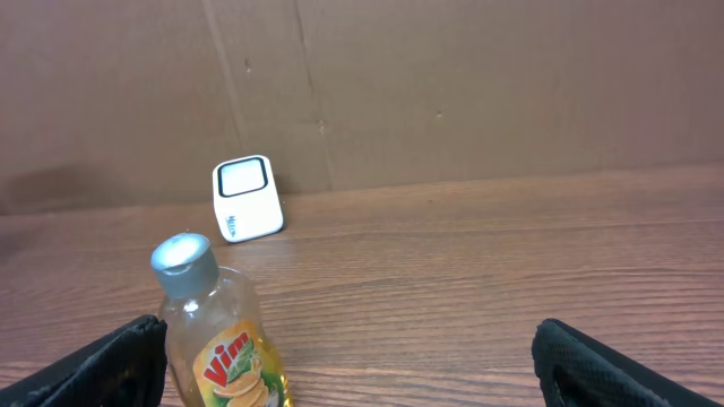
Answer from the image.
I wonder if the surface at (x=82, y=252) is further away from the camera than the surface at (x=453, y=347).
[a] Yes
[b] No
a
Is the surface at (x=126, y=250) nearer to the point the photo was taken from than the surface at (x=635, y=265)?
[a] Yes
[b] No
b
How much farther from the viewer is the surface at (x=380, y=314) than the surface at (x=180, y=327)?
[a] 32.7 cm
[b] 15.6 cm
b
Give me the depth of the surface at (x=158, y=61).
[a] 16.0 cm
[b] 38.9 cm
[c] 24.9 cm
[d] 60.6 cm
d
